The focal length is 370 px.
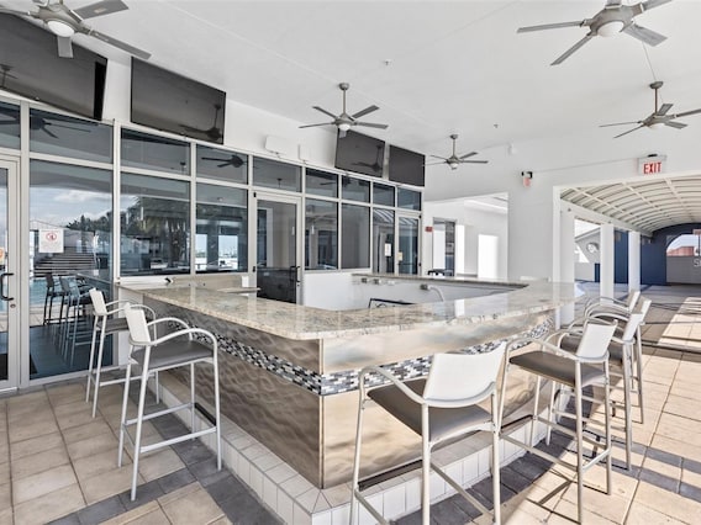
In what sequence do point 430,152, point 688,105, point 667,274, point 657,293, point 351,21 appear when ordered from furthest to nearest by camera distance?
point 667,274, point 657,293, point 430,152, point 688,105, point 351,21

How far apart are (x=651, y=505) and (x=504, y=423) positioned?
829 mm

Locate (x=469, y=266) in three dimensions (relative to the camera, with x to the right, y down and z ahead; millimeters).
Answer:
(3901, 143, 12111)

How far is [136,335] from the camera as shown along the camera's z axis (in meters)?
2.11

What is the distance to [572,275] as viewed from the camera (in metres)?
7.48

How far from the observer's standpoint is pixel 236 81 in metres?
4.61

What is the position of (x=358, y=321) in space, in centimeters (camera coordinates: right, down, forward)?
(4, 30, 187)

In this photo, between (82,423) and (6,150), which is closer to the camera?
(82,423)

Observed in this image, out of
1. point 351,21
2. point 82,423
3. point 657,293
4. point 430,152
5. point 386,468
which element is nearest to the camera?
point 386,468

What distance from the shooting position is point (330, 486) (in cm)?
193

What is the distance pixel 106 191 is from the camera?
4098mm

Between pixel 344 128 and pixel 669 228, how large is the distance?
18942 mm

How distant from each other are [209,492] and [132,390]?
197 centimetres

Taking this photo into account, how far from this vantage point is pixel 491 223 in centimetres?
1297

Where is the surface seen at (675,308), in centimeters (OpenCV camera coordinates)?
(848, 121, 970)

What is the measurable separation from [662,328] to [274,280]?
7.21 m

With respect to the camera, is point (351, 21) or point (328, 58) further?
point (328, 58)

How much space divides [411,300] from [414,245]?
353cm

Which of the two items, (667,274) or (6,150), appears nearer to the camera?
(6,150)

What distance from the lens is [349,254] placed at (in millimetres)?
7043

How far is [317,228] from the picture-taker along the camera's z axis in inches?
253

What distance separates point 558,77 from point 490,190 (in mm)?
3011

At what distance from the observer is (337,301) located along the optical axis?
20.6 ft
